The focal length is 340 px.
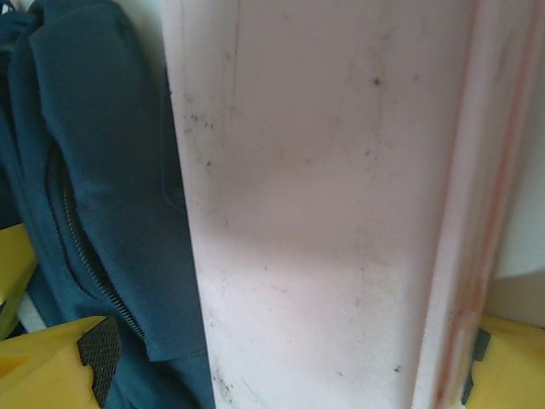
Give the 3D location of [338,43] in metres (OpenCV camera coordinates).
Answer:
(0.012, -0.031, 0.063)

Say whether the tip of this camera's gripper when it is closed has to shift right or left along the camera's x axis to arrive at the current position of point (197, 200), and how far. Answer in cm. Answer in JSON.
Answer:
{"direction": "left", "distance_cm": 2.5}

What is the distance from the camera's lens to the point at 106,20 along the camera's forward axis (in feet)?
0.420

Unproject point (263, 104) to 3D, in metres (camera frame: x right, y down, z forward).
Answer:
(-0.002, -0.024, 0.078)

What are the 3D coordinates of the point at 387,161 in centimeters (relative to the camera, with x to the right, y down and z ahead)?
(2.2, -0.9, 6.4)

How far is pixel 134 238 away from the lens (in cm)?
11.7

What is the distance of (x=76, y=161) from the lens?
0.114 m

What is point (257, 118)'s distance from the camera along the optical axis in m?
0.080

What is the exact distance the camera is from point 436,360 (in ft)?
0.240

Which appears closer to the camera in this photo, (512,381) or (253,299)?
(512,381)

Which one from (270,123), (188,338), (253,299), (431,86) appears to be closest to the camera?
(431,86)

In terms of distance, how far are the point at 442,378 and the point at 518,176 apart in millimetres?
48

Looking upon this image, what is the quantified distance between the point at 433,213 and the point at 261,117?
0.142 ft

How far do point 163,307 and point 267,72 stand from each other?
0.091 metres

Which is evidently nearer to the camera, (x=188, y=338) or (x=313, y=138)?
(x=313, y=138)

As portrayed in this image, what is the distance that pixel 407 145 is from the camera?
61 millimetres

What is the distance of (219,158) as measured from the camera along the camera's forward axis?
92 mm

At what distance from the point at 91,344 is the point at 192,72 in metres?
0.073

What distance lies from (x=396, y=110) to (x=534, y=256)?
0.048m

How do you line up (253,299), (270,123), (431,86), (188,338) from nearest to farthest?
(431,86) < (270,123) < (253,299) < (188,338)

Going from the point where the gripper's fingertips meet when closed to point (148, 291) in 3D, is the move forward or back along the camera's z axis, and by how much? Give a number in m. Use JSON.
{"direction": "forward", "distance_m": 0.027}

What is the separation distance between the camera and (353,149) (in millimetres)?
68

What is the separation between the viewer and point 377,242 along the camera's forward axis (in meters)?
0.071

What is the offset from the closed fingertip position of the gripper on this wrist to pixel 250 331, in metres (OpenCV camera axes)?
(-0.009, 0.004, 0.012)

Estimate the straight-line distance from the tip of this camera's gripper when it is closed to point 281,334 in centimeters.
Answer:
0.4

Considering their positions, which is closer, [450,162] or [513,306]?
[450,162]

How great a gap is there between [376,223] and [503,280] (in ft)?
0.123
